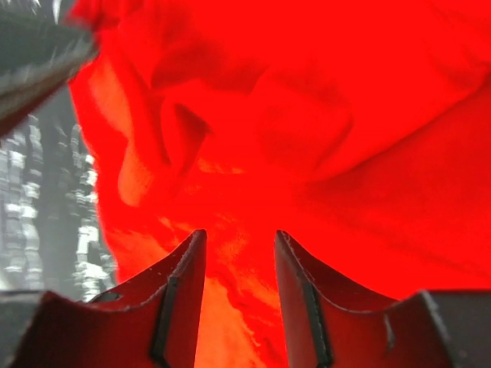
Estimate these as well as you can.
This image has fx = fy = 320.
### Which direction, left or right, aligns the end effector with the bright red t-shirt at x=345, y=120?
Right

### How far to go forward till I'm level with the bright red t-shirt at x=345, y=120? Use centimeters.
3.3 centimeters

